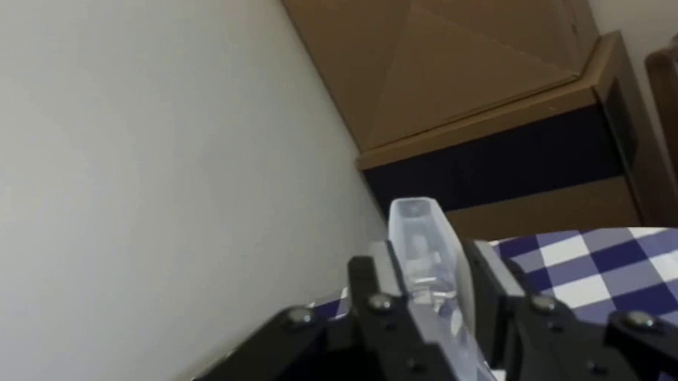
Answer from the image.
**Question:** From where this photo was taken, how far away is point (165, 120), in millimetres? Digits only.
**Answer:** 956

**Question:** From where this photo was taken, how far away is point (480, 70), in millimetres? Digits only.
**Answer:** 1168

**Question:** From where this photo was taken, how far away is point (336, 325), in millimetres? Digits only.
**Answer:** 119

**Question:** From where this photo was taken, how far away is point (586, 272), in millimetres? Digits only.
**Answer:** 559

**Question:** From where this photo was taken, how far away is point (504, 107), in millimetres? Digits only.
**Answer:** 1175

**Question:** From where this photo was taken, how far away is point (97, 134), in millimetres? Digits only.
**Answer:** 848

